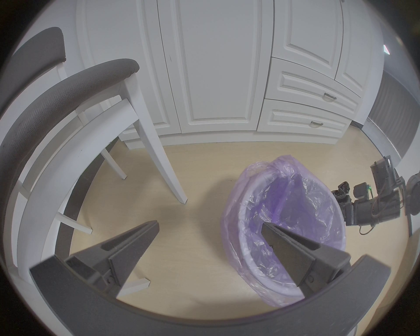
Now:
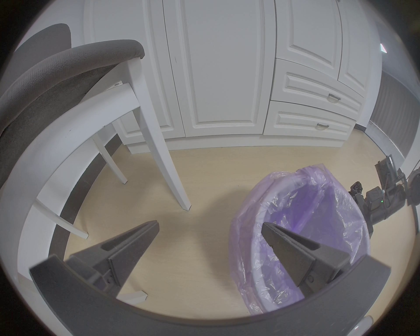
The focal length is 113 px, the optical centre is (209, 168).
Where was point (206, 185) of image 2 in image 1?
[201, 180]
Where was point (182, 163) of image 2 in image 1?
[178, 158]
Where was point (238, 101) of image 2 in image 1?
[233, 99]
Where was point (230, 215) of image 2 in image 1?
[222, 208]
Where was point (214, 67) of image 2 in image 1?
[209, 66]
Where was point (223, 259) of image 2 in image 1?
[215, 247]
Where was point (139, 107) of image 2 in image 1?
[138, 120]
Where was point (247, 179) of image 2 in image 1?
[239, 174]
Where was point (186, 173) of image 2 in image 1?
[182, 168]
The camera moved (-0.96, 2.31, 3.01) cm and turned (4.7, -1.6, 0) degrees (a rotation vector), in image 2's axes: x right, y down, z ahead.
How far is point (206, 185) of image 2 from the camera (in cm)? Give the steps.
Same point in image 1: (201, 180)
Lens distortion: small
Without the rotation = (201, 180) rotated by (-4.7, 1.6, 0) degrees = (204, 189)
Parallax in y = 189 - 185 = 4 px, too small to triangulate
Depth ~ 46.1 cm
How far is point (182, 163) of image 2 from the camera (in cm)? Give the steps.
Same point in image 1: (178, 158)
Lens distortion: small
Without the rotation = (178, 158) rotated by (-4.7, 1.6, 0) degrees = (181, 167)
Parallax in y = 167 - 163 = 4 px, too small to triangulate
Depth ~ 56.1 cm
